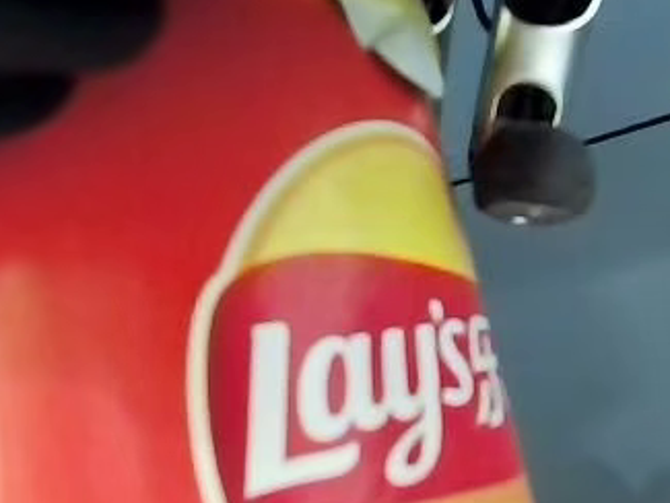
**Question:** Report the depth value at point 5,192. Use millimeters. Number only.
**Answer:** 58

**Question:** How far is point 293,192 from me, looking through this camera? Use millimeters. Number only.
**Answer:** 60

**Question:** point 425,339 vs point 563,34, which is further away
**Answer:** point 563,34

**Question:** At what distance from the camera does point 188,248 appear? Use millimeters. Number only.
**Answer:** 57

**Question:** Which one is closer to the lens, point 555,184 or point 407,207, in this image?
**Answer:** point 407,207

